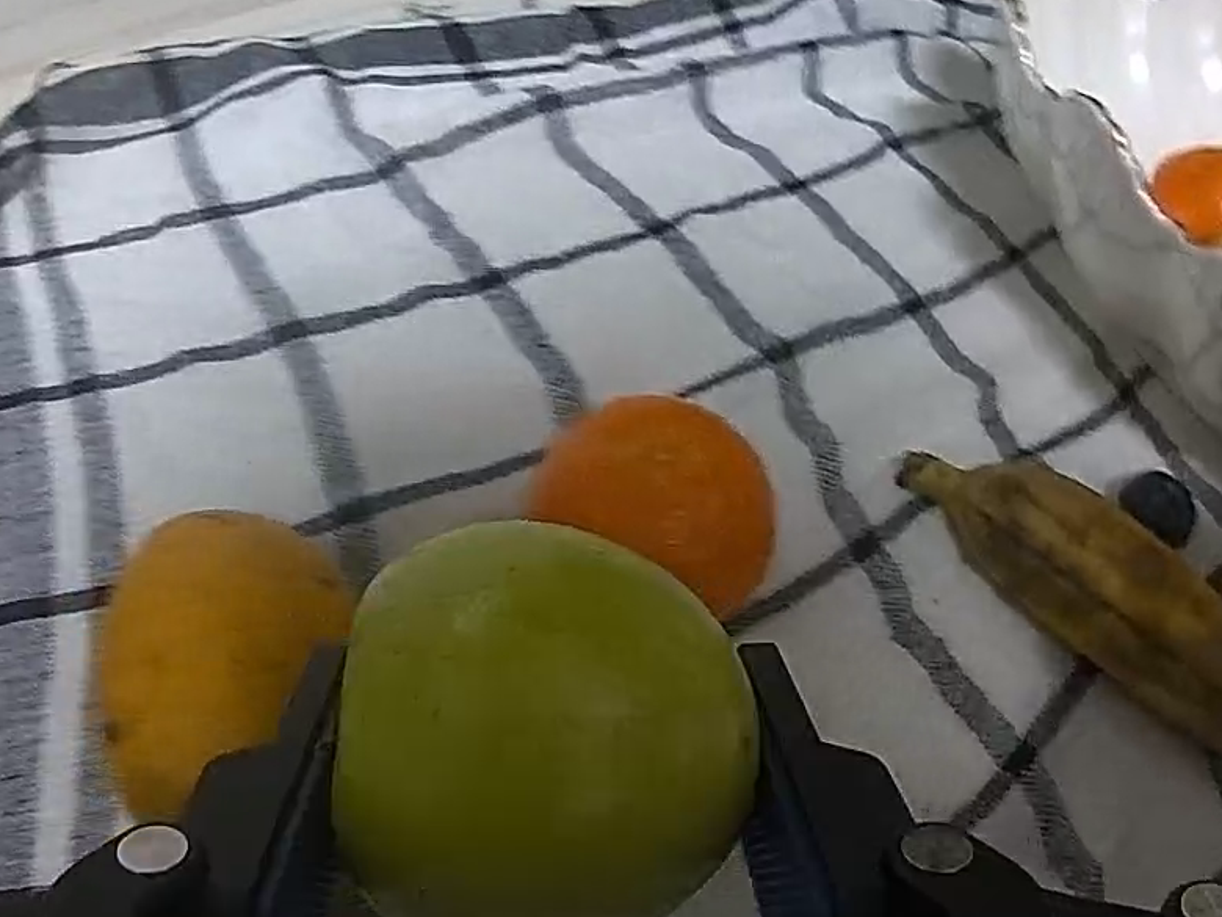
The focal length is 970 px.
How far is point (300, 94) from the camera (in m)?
0.30
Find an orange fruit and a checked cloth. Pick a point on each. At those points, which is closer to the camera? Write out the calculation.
Orange fruit: pixel (661, 478), depth ≈ 16.5 cm
Checked cloth: pixel (321, 281), depth ≈ 24.6 cm
Compare the depths: 16.5 < 24.6
Answer: orange fruit
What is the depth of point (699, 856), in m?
0.09
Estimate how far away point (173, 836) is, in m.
0.07
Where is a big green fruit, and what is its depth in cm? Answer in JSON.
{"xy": [549, 712], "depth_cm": 8.3}
